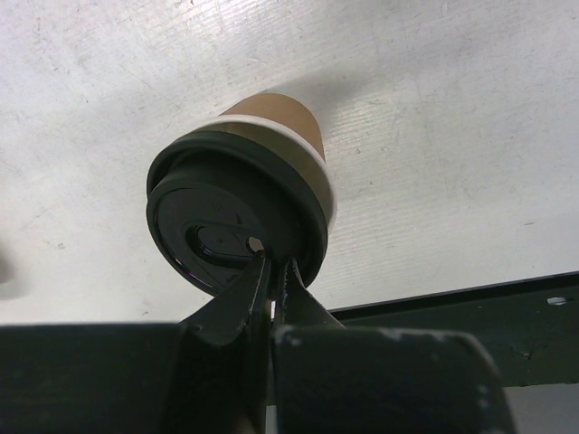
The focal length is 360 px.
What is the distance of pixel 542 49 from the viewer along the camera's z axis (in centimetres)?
20.0

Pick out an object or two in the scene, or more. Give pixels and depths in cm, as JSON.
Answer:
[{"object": "white table", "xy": [452, 108], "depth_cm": 22.4}]

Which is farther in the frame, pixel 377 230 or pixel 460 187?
pixel 377 230

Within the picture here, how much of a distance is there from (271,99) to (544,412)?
439 millimetres

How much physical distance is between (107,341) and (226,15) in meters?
0.225

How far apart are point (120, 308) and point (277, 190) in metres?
0.318

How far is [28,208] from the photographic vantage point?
31.9cm

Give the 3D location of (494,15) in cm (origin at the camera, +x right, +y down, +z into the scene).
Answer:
(11.4, -11.3, 19.4)

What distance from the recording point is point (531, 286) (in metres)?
0.295

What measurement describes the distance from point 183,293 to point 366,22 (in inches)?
11.18

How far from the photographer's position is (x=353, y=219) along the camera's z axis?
28.1 centimetres

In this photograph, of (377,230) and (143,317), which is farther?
(143,317)

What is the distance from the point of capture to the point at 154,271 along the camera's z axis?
1.128 feet

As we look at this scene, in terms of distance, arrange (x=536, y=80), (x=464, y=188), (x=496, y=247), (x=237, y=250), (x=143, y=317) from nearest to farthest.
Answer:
1. (x=237, y=250)
2. (x=536, y=80)
3. (x=464, y=188)
4. (x=496, y=247)
5. (x=143, y=317)

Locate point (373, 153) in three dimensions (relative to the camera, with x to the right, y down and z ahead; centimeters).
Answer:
(6.0, -4.7, 24.8)

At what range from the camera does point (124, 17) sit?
8.64 inches

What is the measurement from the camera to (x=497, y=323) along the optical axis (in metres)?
0.323

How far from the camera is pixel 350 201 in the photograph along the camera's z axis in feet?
0.893
